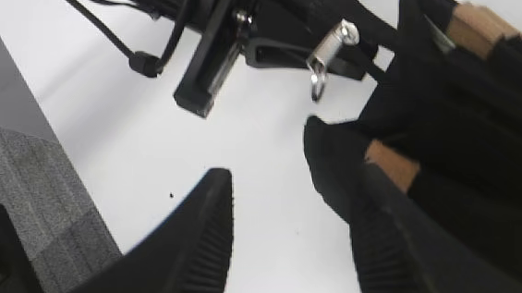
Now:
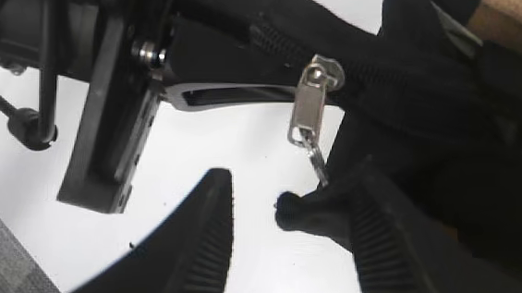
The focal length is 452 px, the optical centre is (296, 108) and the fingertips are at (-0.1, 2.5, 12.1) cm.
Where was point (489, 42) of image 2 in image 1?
[458, 45]
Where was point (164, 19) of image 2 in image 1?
out of view
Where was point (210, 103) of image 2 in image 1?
[269, 63]
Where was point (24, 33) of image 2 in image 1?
out of view
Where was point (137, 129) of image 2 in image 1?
[224, 66]
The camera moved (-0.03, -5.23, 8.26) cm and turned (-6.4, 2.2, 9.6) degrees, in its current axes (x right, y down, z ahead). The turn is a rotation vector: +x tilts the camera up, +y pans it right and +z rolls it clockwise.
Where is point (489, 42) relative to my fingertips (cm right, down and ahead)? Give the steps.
In image 1: (458, 45)
Lens distortion: small
With the camera's turn undone = (458, 45) rotated by (6.4, -2.2, -9.6) degrees = (425, -31)
Disparity in y = -31 − 42 = -73 px
Pixels from centre = -31 − 108 = -139 px
Depth = (focal length × move down − pixels from centre × move ahead) / disparity = (452 × (-5.23) − (-139) × 8.26) / (-73) = (-2363.96 − (-1148.14)) / (-73) = -1215.82 / (-73) = 16.7 cm
Right of the camera = (x − centre x) × depth / focal length = (489 − 296) × 16.7 / 452 = 7.1 cm
Down from the camera = (y − centre y) × depth / focal length = (42 − 108) × 16.7 / 452 = -2.4 cm
Offset = (right, down, depth) − fingertips = (7.1, -2.4, 16.7) − (-0.1, 2.5, 12.1) = (7.2, -4.9, 4.6) cm
Between the fingers? no
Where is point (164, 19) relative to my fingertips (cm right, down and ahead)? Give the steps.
In image 1: out of view, so can't triangulate
Depth ≈ 14.6 cm
Right of the camera = (x − centre x) × depth / focal length = (164 − 296) × 14.6 / 452 = -4.3 cm
Down from the camera = (y − centre y) × depth / focal length = (19 − 108) × 14.6 / 452 = -2.9 cm
Offset = (right, down, depth) − fingertips = (-4.3, -2.9, 14.6) − (-0.1, 2.5, 12.1) = (-4.2, -5.4, 2.5) cm
Between the fingers? no
